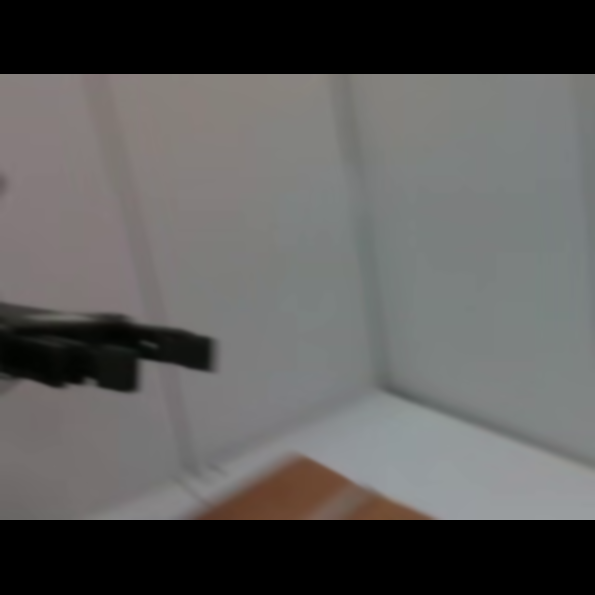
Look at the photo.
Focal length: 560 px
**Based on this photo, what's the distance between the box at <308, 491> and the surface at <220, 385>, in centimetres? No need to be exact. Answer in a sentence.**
As the crow flies, the box at <308, 491> to the surface at <220, 385> is 24cm.

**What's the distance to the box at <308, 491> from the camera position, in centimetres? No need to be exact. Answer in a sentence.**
From where the picture was taken, the box at <308, 491> is about 75cm away.

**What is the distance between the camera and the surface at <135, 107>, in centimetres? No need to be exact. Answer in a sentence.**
In this image, the depth of the surface at <135, 107> is roughly 78cm.

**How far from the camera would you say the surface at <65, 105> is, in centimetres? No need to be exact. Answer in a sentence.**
In camera coordinates, the surface at <65, 105> has a depth of 72cm.

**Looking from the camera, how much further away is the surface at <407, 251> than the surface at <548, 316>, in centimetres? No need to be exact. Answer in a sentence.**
Compared with the surface at <548, 316>, the surface at <407, 251> is farther from the lens by 18cm.

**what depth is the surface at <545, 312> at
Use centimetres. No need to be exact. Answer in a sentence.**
The range from the camera to the surface at <545, 312> is 77cm.

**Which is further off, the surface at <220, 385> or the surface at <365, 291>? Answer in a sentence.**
Between the surface at <220, 385> and the surface at <365, 291>, the greater distance from the camera belongs to the surface at <365, 291>.

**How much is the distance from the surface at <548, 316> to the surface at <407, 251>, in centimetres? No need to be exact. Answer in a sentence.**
Going straight from the surface at <548, 316> to the surface at <407, 251> covers 26cm.

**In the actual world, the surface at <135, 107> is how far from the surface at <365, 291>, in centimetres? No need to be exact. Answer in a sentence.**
distance from the surface at <135, 107> to the surface at <365, 291> is roughly 51cm

